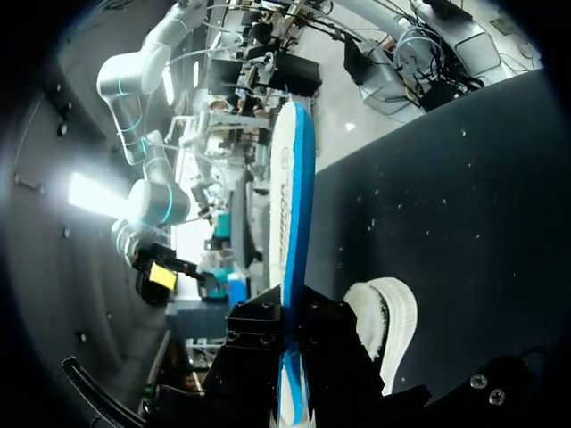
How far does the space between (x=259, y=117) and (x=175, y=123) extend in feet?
3.533

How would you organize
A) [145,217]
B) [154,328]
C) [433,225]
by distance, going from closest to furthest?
[433,225]
[145,217]
[154,328]

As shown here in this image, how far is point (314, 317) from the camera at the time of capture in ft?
0.236

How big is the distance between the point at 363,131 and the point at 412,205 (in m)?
1.252

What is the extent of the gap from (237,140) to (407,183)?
4.147 m

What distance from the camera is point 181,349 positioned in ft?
12.868

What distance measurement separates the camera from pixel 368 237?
8.69 inches

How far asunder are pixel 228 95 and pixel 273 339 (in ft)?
8.629

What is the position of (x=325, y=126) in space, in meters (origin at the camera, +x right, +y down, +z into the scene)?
(0.330, -0.914, 1.661)

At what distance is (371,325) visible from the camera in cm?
14.0

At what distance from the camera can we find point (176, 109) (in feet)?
14.330

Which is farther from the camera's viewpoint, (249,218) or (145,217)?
(249,218)

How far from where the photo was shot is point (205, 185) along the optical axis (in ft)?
4.544

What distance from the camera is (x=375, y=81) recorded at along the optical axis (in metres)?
0.650

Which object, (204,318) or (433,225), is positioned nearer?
(433,225)

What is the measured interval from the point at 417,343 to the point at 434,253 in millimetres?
97

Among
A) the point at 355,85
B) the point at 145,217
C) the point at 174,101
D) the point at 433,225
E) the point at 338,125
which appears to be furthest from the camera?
the point at 174,101

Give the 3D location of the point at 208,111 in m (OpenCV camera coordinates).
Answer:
(-0.836, -1.097, 1.537)

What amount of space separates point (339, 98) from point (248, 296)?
6.035 ft

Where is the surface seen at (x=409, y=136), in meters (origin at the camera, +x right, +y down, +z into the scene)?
(0.125, -0.088, 0.158)

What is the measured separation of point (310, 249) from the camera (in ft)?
1.189

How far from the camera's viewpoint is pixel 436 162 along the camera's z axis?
0.131 m

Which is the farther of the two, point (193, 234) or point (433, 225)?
point (193, 234)
